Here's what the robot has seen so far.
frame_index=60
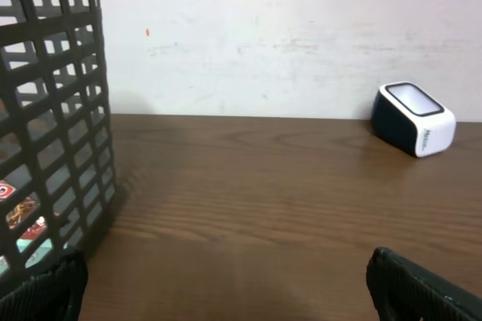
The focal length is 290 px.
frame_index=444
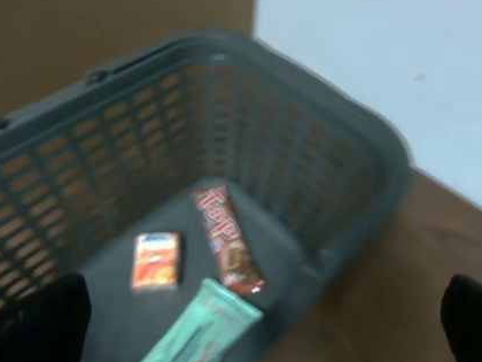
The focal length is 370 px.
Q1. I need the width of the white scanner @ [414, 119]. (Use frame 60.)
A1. ~5.5 inches

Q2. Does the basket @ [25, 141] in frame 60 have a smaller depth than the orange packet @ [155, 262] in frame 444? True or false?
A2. True

